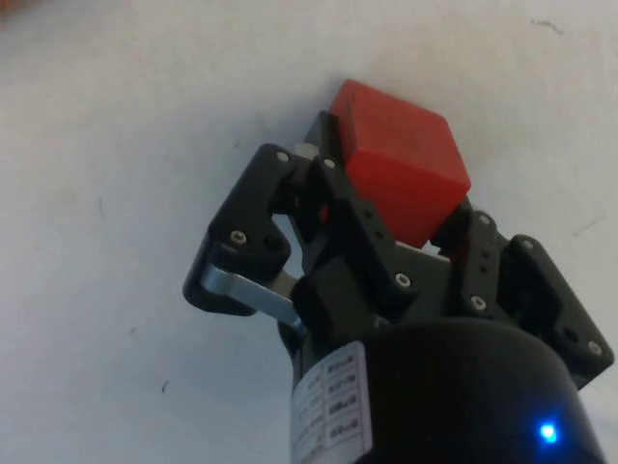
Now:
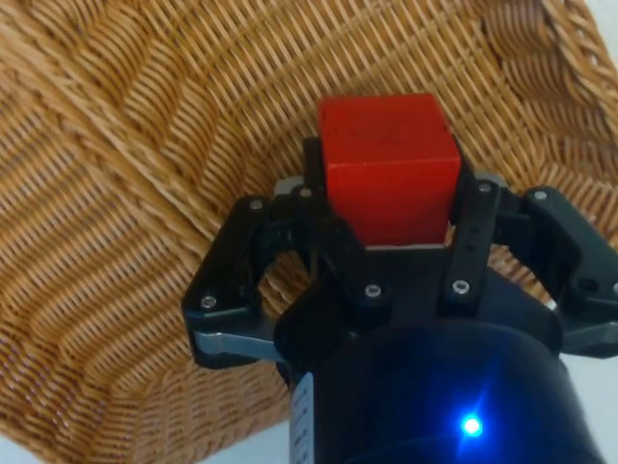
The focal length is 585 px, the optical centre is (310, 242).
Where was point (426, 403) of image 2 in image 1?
on the gripper
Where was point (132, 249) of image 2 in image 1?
out of view
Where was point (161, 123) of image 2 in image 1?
out of view
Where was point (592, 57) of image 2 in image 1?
out of view
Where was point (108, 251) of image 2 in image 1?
out of view
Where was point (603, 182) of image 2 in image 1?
out of view
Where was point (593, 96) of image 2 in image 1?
out of view
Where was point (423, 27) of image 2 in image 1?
out of view
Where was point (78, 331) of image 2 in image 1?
out of view
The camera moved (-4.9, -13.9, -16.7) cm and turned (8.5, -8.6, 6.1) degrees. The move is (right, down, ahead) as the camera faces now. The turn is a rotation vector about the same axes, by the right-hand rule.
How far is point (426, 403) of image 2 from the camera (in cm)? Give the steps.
Match in image 1: it moves with the camera, so can't triangulate
Estimated depth ~ 10.7 cm
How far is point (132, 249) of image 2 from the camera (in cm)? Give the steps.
Match in image 1: out of view, so can't triangulate
Estimated depth ~ 35.6 cm
